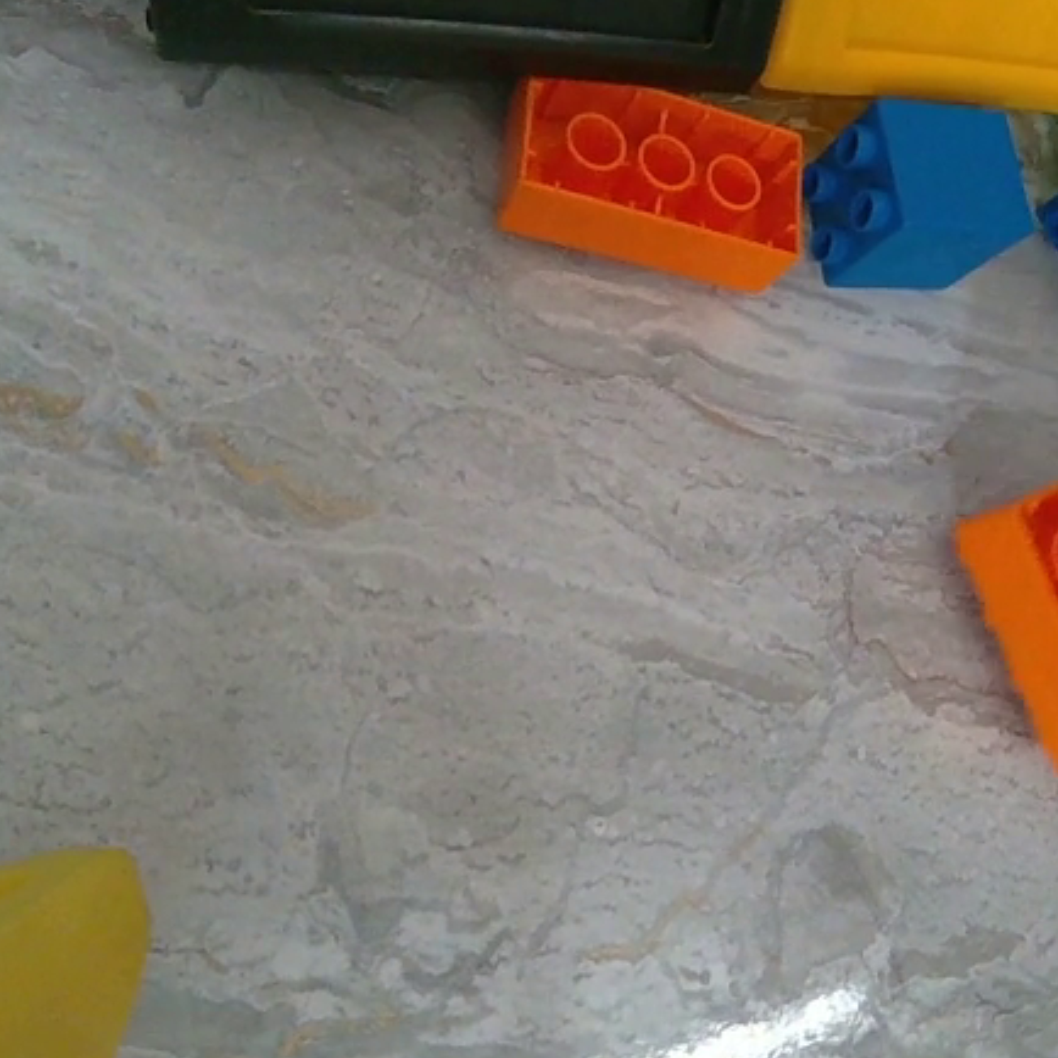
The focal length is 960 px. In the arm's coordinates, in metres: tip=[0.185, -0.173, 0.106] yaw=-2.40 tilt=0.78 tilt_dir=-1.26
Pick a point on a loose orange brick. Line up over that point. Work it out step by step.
Loose orange brick: pixel (652, 181)
Where the gripper would land: (429, 847)
Error right in the picture ≈ 0.036 m
Error up in the picture ≈ 0.133 m
Picture right, in the arm's axes = (cos(yaw), sin(yaw)) = (cos(-2.40), sin(-2.40)) = (-0.737, -0.675)
Picture up, in the arm's axes = (-sin(yaw), cos(yaw)) = (0.675, -0.737)
Move = error right * picture right + error up * picture up = 0.036 * (-0.737, -0.675) + 0.133 * (0.675, -0.737) = (0.063, -0.122) m
New position = tip + move = (0.185, -0.173) + (0.063, -0.122) = (0.248, -0.295) m
Length of the move = sqrt(0.063^2 + (-0.122)^2) = 0.137 m
Lined up before moving (within 0.02 m)? 0.137 >= 0.02, so no
